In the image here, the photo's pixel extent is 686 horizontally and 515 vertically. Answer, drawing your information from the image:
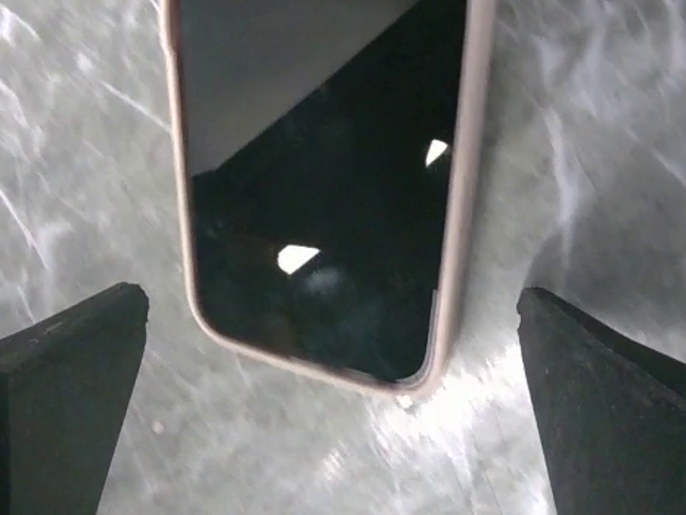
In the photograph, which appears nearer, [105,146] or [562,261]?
[562,261]

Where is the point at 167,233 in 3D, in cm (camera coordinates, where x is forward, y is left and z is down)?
(19.2, 5.2, -0.7)

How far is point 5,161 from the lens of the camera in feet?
0.678

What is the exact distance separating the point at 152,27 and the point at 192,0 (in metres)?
0.026

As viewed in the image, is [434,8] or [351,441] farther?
[351,441]

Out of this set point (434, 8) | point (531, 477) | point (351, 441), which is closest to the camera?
point (434, 8)

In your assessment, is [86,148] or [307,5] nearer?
[307,5]

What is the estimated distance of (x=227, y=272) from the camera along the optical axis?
0.173 m

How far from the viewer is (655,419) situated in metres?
0.081

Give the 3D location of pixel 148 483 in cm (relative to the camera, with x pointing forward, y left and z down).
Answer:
(24.8, 7.4, 8.5)

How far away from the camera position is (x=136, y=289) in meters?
0.146

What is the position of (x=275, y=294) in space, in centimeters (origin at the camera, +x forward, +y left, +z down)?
(16.9, 1.8, 0.9)

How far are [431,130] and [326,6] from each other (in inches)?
1.34

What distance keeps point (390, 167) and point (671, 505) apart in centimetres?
8.6

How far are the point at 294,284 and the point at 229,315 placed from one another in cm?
2.5

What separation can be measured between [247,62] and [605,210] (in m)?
0.086

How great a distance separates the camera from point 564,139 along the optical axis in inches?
5.29

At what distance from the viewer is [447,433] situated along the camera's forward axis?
18.0 cm

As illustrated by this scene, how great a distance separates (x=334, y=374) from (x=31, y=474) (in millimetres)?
84

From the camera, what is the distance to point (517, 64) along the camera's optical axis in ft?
0.432

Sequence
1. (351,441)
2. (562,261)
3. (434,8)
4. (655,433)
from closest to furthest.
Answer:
(655,433)
(434,8)
(562,261)
(351,441)

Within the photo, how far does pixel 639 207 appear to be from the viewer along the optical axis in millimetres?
134

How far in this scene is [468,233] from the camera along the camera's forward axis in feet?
0.488
